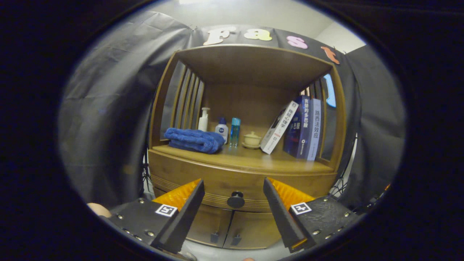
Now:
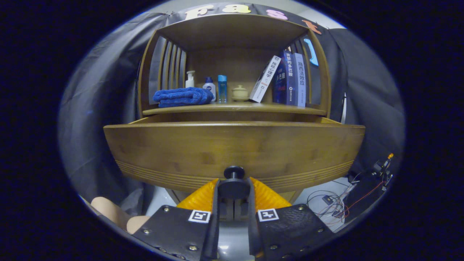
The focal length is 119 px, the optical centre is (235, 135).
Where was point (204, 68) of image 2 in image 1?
[220, 104]
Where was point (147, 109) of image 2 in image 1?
[157, 144]
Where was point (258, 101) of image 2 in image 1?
[268, 153]
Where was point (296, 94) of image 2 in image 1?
[308, 147]
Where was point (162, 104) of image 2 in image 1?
[173, 144]
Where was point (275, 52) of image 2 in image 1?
[293, 94]
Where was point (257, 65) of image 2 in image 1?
[272, 107]
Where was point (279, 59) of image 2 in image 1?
[296, 106]
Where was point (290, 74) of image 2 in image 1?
[305, 125]
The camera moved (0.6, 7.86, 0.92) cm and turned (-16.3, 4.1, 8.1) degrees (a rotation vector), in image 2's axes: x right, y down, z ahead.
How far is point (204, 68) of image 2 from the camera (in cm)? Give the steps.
Same point in image 1: (220, 104)
Lens distortion: too large to triangulate
Estimated depth ≈ 52.3 cm
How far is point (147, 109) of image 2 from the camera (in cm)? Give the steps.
Same point in image 1: (157, 144)
Lens distortion: too large to triangulate
Estimated depth ≈ 27.8 cm
